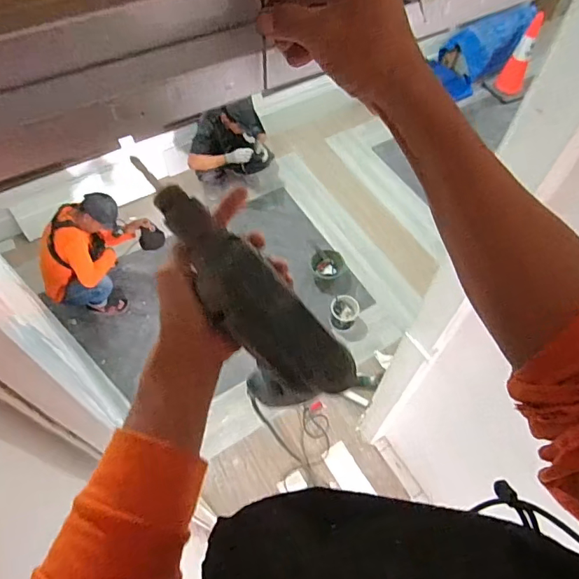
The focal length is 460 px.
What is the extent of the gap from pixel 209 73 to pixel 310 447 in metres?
2.395

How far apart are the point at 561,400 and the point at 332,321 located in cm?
252.8

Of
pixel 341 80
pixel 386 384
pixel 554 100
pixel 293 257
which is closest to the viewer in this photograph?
pixel 341 80

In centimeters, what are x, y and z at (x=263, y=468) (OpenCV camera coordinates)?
(-12.9, 93.0, 245.1)

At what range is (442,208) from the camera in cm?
32.1

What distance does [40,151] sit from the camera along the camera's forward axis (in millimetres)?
380

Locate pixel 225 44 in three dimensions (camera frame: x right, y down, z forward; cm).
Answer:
(-5.1, -20.1, 38.0)

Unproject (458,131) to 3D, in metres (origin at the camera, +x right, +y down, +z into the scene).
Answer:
(0.112, -0.104, 0.300)

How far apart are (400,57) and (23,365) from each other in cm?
51.7

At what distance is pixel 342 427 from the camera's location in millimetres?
2532

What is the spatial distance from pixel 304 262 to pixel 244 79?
260.6cm

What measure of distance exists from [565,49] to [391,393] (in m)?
1.532

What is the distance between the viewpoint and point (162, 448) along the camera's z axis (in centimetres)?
34.9

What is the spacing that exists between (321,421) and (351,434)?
7.18 inches

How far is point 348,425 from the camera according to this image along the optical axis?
251.2 centimetres

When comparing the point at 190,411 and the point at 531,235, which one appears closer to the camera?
the point at 531,235

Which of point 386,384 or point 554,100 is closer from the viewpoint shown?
point 554,100

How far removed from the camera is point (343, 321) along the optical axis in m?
2.788

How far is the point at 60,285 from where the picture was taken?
2555 mm

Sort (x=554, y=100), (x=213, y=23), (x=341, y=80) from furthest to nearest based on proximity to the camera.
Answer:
(x=554, y=100) > (x=213, y=23) > (x=341, y=80)

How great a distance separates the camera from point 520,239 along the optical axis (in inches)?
11.71

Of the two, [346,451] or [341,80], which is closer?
[341,80]

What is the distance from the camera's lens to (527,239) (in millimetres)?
297
